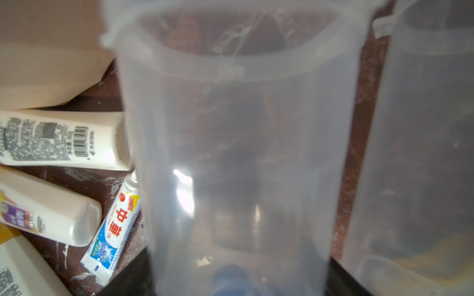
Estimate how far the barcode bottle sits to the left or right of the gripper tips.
114 millimetres to the left
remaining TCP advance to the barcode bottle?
Roughly 38 millimetres
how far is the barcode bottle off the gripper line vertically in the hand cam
43 millimetres up
